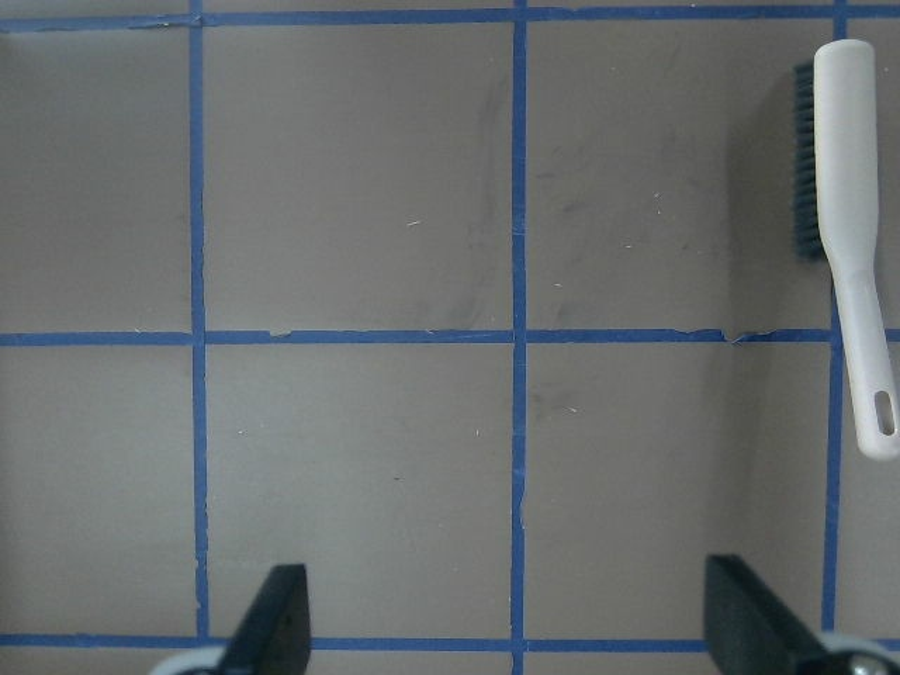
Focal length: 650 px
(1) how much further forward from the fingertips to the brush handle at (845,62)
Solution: Approx. 29.3 centimetres.
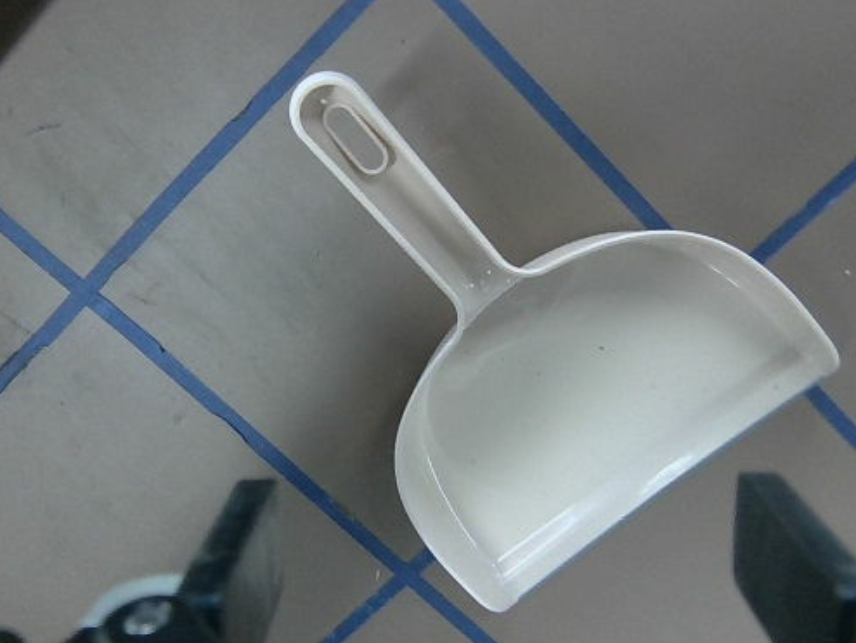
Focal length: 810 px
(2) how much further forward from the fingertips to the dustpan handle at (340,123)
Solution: Approx. 26.5 centimetres.
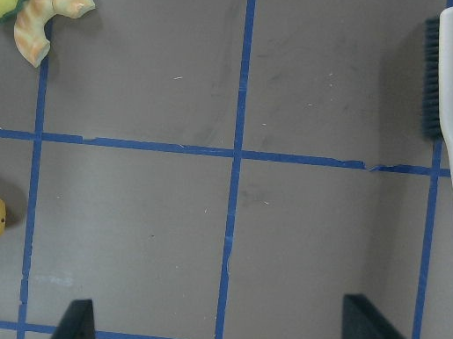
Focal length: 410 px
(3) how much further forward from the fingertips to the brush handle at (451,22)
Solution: Approx. 29.1 centimetres.
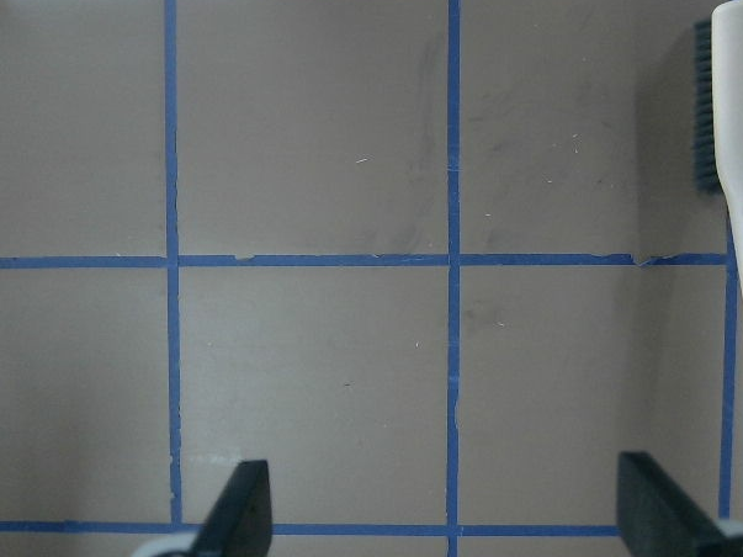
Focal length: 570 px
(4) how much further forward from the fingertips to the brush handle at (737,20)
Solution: Approx. 29.3 centimetres.
